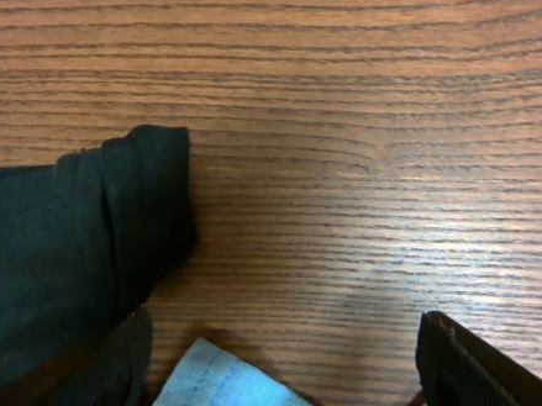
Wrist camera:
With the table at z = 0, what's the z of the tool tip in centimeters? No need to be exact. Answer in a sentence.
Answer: The tips are 4 cm up.
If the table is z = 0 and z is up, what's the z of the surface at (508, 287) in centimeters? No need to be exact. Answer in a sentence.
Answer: Its height is 0 cm.
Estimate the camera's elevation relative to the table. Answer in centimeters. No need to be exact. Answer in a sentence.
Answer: The camera is at 14 cm.
